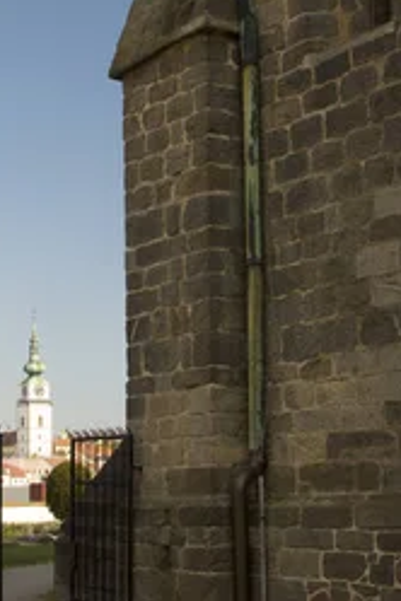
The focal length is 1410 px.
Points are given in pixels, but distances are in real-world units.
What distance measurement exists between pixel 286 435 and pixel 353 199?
73.5 inches

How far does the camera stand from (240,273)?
1079 cm

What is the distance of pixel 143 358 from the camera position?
11.5m

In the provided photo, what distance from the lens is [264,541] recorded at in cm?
1054

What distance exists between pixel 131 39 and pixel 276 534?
4212mm

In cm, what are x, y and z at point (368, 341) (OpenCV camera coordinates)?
(111, 27, 955)

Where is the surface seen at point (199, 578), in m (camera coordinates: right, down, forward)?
(-0.02, 2.05, 10.72)

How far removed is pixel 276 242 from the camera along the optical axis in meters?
10.5

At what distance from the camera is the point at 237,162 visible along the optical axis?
10854 millimetres

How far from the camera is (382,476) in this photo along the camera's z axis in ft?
30.9

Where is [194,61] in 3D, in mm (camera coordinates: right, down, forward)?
(-43, -1861, 10900)

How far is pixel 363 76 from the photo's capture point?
9.63 metres

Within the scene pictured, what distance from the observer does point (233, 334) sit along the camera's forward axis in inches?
423

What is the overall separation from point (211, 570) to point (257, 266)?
2.26 metres

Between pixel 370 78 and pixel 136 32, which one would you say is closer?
pixel 370 78

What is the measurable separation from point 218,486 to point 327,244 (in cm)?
206

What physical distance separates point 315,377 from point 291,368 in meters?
0.32

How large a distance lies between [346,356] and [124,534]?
3001mm

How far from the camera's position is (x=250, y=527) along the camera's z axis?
10.7 m
